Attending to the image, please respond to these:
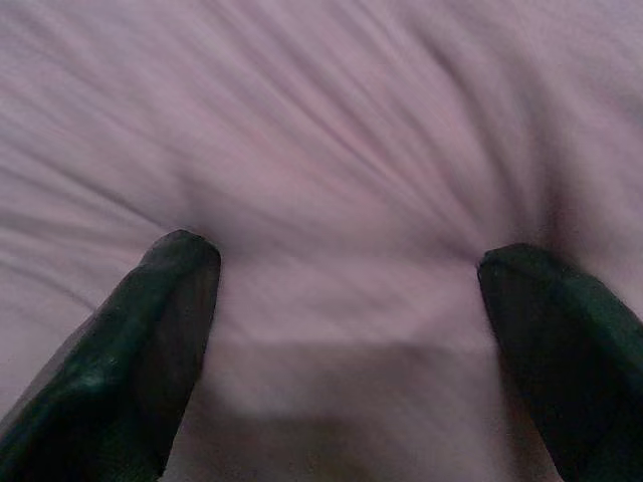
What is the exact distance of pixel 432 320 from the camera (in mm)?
95

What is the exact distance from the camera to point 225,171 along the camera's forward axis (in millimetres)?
91

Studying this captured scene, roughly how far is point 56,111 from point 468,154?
0.090 meters

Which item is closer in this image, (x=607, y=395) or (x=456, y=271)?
(x=607, y=395)

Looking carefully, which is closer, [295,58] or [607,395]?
[607,395]

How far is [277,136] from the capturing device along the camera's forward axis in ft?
0.296

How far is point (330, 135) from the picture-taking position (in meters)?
0.089

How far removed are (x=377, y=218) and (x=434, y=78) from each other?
3.2cm

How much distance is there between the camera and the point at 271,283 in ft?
0.315

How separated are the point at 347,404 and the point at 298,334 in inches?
0.74

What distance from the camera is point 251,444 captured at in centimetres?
9.3

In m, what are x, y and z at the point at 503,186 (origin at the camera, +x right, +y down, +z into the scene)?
(0.040, -0.011, 0.090)

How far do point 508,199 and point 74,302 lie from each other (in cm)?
10.2

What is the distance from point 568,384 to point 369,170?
0.054 meters

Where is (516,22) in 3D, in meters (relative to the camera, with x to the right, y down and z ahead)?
(0.038, -0.041, 0.079)

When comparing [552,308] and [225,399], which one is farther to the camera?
[225,399]

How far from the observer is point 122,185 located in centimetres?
9.2

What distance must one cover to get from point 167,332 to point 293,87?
0.181 ft

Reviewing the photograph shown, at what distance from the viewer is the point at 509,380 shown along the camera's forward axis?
0.303ft

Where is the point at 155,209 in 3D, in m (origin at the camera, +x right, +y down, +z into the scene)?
(-0.038, -0.006, 0.093)

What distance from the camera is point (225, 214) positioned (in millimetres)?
92
